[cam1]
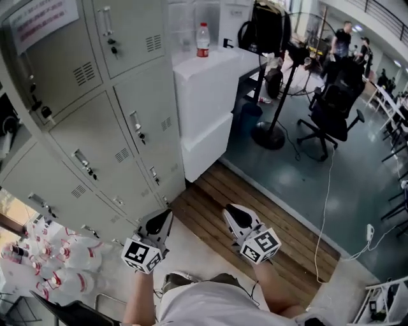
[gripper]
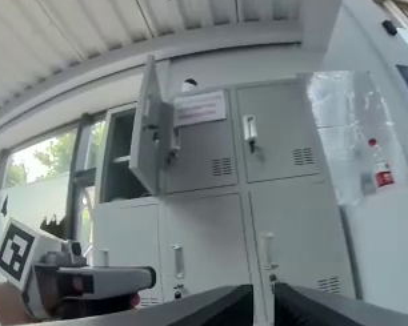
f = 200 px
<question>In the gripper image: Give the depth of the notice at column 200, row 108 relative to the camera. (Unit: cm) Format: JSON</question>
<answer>{"result_cm": 83.6}</answer>
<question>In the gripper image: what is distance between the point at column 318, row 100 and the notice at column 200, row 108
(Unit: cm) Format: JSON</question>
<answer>{"result_cm": 51.5}</answer>
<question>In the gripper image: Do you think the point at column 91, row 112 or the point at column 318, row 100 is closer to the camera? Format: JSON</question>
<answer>{"result": "point at column 318, row 100"}</answer>
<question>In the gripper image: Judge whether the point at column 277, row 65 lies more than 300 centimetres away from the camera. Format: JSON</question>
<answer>{"result": false}</answer>
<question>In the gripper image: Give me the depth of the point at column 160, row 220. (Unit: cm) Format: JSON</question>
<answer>{"result_cm": 69.2}</answer>
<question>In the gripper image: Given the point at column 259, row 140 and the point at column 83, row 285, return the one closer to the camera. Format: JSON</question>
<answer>{"result": "point at column 83, row 285"}</answer>
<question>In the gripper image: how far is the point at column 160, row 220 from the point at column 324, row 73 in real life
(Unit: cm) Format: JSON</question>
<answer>{"result_cm": 98.7}</answer>
